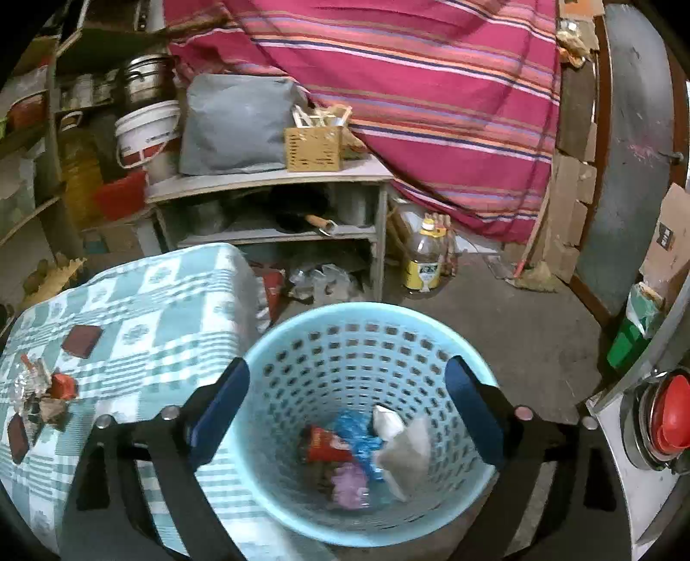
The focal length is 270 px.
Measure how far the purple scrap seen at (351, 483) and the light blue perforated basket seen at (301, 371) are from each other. approx. 16.7 centimetres
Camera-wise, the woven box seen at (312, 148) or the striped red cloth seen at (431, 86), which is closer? the woven box
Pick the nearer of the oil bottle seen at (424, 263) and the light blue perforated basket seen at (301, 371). the light blue perforated basket
